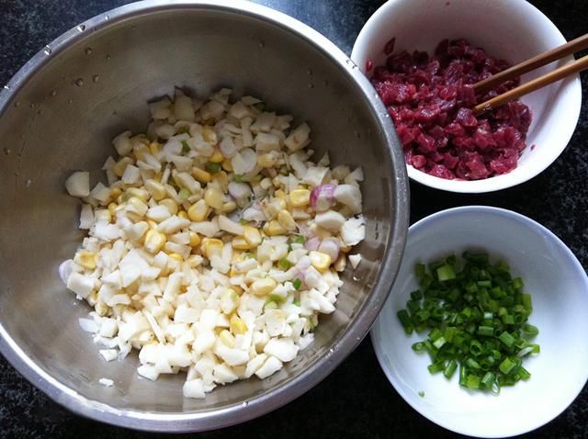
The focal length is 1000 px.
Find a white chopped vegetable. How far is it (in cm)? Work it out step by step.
Pixel: (213, 241)
Edge pixels: (100, 381), (307, 125)
Apparent size = √((307 − 100)² + (381 − 125)²) = 329 px
Actual size ≈ 16.8 cm
Depth = focal length × actual size / apparent size = 1000 × 16.8 / 329 = 51.1 cm
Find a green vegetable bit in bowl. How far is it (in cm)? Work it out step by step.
Pixel: (472, 321)
Edge pixels: (432, 263), (514, 382)
Apparent size = √((514 − 432)² + (382 − 263)²) = 145 px
Actual size ≈ 7.6 cm
Depth = focal length × actual size / apparent size = 1000 × 7.6 / 145 = 52.4 cm
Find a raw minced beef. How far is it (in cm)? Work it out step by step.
Pixel: (449, 111)
Edge pixels: (385, 50), (514, 168)
Apparent size = √((514 − 385)² + (168 − 50)²) = 175 px
Actual size ≈ 9.1 cm
Depth = focal length × actual size / apparent size = 1000 × 9.1 / 175 = 52.0 cm
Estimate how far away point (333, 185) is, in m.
0.507
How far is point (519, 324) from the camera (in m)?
0.519
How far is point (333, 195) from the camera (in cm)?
50.5
